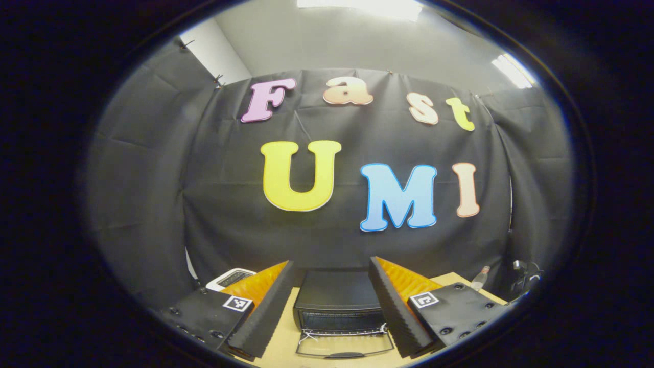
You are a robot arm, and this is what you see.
[request] What's the distance to the spot at column 451, row 273 from the camera position, in mm? Answer in a sentence.
[reply] The spot at column 451, row 273 appears at a camera distance of 578mm.
[request] Can you tell how far the spot at column 430, row 268 is from the camera, in mm? Answer in a sentence.
[reply] The camera sees the spot at column 430, row 268 at a depth of 599mm.
[request] The spot at column 416, row 247 is how far from the camera, in mm? Answer in a sentence.
[reply] From the viewpoint of this photo, the spot at column 416, row 247 is 603mm away.
[request] need distance the spot at column 219, row 202 to the spot at column 215, row 197
Answer in mm. Answer in a sentence.
[reply] Measured point to point, the spot at column 219, row 202 and the spot at column 215, row 197 are 41mm apart.
